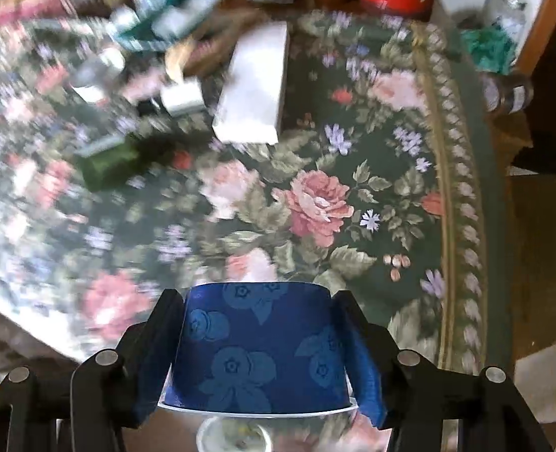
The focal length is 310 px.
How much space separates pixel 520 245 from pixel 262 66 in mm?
268

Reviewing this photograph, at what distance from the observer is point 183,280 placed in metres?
0.208

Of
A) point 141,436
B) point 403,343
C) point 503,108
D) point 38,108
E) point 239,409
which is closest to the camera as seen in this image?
point 239,409

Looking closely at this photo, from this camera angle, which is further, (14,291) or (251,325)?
(14,291)

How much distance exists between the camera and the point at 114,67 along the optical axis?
297 millimetres

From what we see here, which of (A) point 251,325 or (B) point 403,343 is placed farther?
(B) point 403,343

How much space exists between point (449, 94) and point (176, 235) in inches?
11.22

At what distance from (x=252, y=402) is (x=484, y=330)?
17.3 centimetres

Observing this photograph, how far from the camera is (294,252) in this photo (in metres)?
0.207

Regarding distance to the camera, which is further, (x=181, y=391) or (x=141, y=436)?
(x=141, y=436)

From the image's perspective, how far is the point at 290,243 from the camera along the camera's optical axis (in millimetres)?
209

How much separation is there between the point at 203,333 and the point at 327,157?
6.73 inches

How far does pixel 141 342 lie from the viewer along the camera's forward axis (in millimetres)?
77

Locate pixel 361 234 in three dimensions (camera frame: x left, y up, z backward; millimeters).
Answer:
(-58, -6, -209)

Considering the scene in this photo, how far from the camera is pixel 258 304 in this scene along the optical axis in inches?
4.03

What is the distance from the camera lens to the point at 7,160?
0.968 ft

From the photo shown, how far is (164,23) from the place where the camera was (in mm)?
239

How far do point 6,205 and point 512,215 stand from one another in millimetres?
517

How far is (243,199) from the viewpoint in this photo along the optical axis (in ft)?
0.741

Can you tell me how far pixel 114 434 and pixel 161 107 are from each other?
11.01 inches

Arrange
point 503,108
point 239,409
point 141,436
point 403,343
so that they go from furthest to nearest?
point 141,436 → point 503,108 → point 403,343 → point 239,409

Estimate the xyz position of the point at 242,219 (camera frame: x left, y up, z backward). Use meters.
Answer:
(0.025, 0.004, -0.221)

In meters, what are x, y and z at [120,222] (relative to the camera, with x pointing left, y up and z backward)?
(0.130, 0.002, -0.234)
